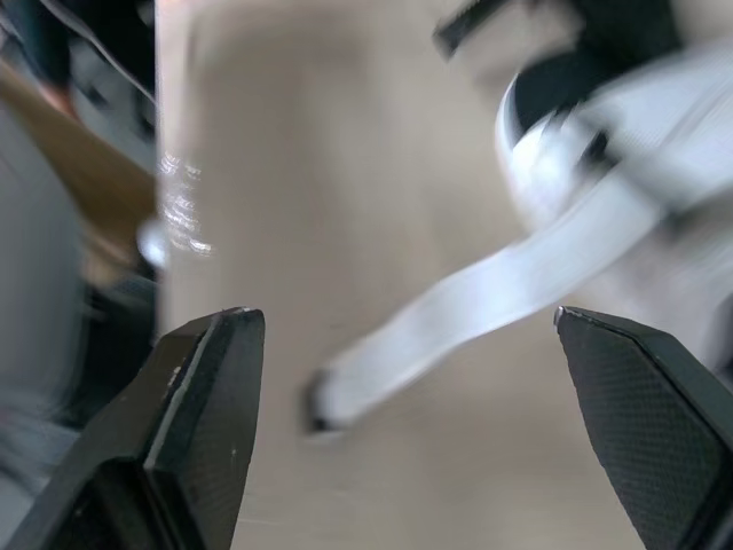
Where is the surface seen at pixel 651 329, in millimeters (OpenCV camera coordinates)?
(49, 9, 78)

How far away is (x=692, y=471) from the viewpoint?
61 mm

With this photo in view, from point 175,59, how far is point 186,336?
26.6 centimetres

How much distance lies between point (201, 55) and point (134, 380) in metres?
0.271

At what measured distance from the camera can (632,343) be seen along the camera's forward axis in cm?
7.4

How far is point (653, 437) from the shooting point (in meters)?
0.069

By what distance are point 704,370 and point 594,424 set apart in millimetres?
25

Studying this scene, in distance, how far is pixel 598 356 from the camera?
0.086 metres

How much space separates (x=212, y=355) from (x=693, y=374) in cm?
7.4

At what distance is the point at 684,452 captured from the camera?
6.2cm

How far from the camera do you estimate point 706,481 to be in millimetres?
59

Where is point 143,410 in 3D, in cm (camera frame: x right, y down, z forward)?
(-3.1, 1.8, 6.0)

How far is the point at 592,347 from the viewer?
0.291 feet

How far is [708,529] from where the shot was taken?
0.061 metres

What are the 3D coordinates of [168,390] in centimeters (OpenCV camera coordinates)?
(-2.8, 1.6, 6.3)

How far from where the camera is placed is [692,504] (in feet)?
0.202

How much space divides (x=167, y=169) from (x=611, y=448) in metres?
0.243
